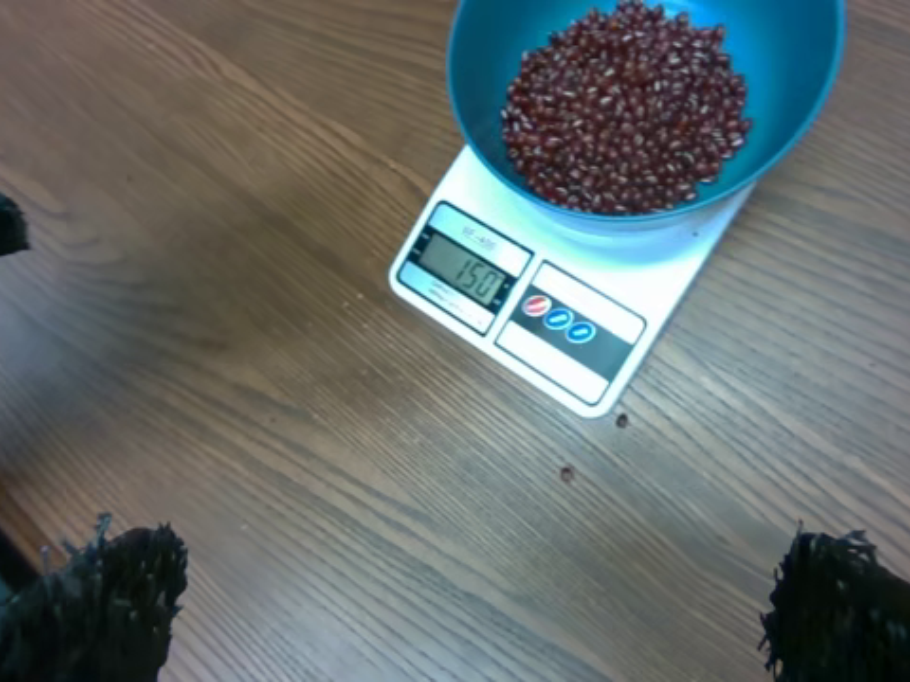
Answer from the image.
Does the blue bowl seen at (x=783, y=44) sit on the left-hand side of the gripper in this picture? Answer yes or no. No.
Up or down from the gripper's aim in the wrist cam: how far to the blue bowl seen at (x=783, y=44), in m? up: 0.078
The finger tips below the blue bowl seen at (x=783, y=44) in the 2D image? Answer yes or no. Yes.
